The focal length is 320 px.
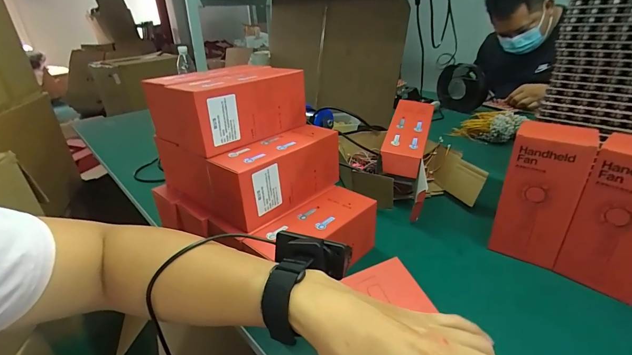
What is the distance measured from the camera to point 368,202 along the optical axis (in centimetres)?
46.3

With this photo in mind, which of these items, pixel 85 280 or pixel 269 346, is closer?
pixel 85 280

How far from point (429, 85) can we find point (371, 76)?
9.56 inches

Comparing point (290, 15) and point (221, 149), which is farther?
point (290, 15)

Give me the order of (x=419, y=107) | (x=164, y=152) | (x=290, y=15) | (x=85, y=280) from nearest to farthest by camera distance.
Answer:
(x=85, y=280) < (x=164, y=152) < (x=419, y=107) < (x=290, y=15)

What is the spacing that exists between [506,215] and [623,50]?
0.25m

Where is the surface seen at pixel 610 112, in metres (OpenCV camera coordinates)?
(0.383, -0.085, 0.419)

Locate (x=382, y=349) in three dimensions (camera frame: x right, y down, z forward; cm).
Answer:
(4.3, 11.3, 21.2)

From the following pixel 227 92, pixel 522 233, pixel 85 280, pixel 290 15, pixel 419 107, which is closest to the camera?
pixel 85 280

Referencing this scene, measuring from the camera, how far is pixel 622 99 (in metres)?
0.41

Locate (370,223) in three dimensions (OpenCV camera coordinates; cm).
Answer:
(7.8, 6.7, 46.7)

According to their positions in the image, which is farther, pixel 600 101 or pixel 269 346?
pixel 600 101

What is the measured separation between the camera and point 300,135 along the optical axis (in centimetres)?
48.1

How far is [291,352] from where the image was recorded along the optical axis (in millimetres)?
350

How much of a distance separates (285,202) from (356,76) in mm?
1142

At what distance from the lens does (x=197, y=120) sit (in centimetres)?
39.6

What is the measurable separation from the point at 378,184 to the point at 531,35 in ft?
3.13

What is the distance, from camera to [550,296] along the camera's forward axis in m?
0.41

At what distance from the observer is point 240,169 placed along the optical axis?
0.38 meters

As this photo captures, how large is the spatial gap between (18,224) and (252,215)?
0.22m

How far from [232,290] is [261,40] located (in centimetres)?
210.5

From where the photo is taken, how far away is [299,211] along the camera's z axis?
0.45 m

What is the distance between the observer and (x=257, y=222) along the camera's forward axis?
415mm
